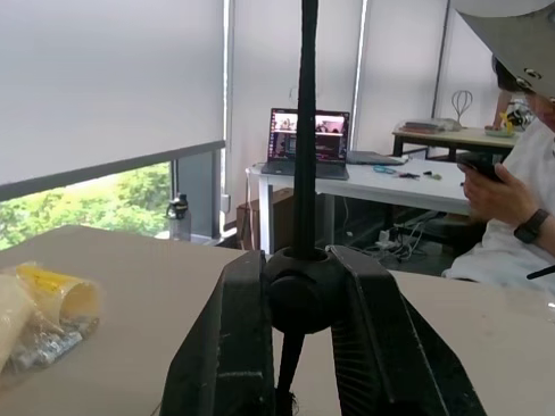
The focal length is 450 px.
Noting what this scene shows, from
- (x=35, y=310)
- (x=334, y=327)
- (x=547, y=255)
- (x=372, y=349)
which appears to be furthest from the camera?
(x=547, y=255)

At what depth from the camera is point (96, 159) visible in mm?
1039

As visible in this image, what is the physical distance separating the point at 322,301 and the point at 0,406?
13.57 inches

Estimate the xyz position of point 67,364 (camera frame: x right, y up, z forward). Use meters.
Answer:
(-0.180, -0.135, 0.367)

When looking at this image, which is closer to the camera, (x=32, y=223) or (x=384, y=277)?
(x=384, y=277)

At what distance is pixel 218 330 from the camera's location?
68mm

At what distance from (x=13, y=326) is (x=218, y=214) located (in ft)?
4.369

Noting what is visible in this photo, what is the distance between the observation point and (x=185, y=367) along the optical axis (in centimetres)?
6.4

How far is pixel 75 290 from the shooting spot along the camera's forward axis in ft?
1.397

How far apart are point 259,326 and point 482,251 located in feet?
3.320

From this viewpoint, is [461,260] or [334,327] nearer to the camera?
[334,327]

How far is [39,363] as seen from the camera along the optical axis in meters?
0.365

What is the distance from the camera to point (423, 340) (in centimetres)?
6.8

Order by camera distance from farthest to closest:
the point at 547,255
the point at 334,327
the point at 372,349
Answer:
the point at 547,255 → the point at 334,327 → the point at 372,349

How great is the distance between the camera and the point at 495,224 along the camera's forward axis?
0.976 meters

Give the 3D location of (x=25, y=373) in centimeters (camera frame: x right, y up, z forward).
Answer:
(-21.0, -13.8, 35.2)

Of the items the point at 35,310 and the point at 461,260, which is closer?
the point at 35,310

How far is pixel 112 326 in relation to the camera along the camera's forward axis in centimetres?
42.6

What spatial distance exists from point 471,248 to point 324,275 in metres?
1.120

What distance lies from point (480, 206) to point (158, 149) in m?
0.837

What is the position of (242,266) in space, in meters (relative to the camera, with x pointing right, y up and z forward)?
(-0.007, -0.012, 0.089)

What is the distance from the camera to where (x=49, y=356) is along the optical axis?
372 millimetres
